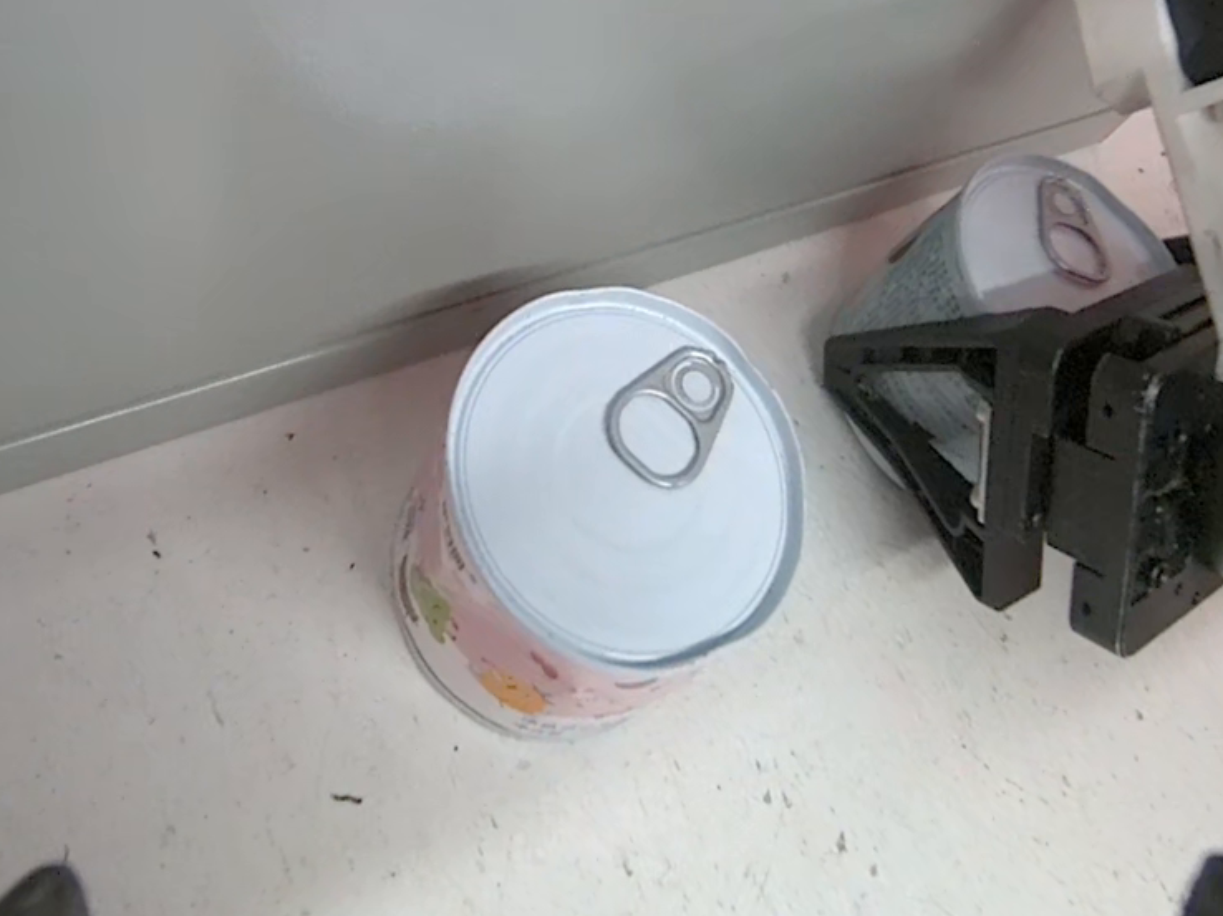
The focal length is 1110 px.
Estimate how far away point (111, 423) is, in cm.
23.1
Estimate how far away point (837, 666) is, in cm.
28.2
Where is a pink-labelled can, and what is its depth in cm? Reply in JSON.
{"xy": [605, 514], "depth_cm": 21.2}
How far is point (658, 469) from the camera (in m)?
0.221
